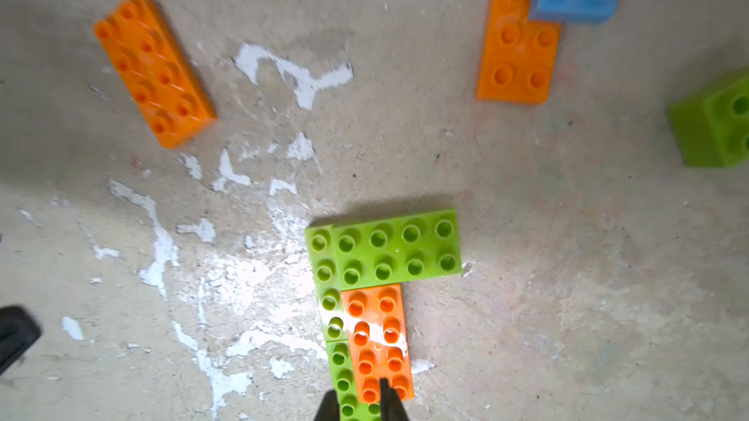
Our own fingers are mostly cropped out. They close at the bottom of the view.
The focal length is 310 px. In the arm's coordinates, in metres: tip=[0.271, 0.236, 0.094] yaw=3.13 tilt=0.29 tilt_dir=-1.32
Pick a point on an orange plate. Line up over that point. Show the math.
Orange plate: at (373, 306)
Going straight down, the gripper lands at: (369, 310)
Offset right in the image ≈ 0.002 m
Offset up in the image ≈ 0.002 m
Image right, in the arm's axes = (cos(yaw), sin(yaw)) = (cos(3.13), sin(3.13)) = (-1.000, 0.012)
Image up, in the arm's axes = (-sin(yaw), cos(yaw)) = (-0.012, -1.000)
Move = offset right × image right + offset up × image up = 0.002 × (-1.000, 0.012) + 0.002 × (-0.012, -1.000) = (-0.002, -0.002) m
New position = tip + move = (0.271, 0.236) + (-0.002, -0.002) = (0.269, 0.234) m
Length of the move = √((-0.002)² + (-0.002)²) = 0.003 m
Lined up before moving (within 0.02 m)? 0.003 < 0.02, so yes
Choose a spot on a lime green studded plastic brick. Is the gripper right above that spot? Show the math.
Lime green studded plastic brick: at (397, 250)
Going straight down, the gripper lands at: (369, 310)
Offset right in the image ≈ 0.014 m
Offset up in the image ≈ 0.031 m
Image right, in the arm's axes = (cos(yaw), sin(yaw)) = (cos(3.13), sin(3.13)) = (-1.000, 0.012)
Image up, in the arm's axes = (-sin(yaw), cos(yaw)) = (-0.012, -1.000)
Move = offset right × image right + offset up × image up = 0.014 × (-1.000, 0.012) + 0.031 × (-0.012, -1.000) = (-0.014, -0.031) m
New position = tip + move = (0.271, 0.236) + (-0.014, -0.031) = (0.257, 0.205) m
Length of the move = √((-0.014)² + (-0.031)²) = 0.034 m
Lined up (within 0.02 m)? 0.034 ≥ 0.02, so no
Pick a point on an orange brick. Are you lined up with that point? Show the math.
Orange brick: at (137, 40)
Going straight down, the gripper lands at: (369, 310)
Offset right in the image ≈ -0.118 m
Offset up in the image ≈ 0.127 m
Image right, in the arm's axes = (cos(yaw), sin(yaw)) = (cos(3.13), sin(3.13)) = (-1.000, 0.012)
Image up, in the arm's axes = (-sin(yaw), cos(yaw)) = (-0.012, -1.000)
Move = offset right × image right + offset up × image up = -0.118 × (-1.000, 0.012) + 0.127 × (-0.012, -1.000) = (0.116, -0.128) m
New position = tip + move = (0.271, 0.236) + (0.116, -0.128) = (0.387, 0.108) m
Length of the move = √(0.116² + (-0.128)²) = 0.173 m
Lined up (within 0.02 m)? 0.173 ≥ 0.02, so no
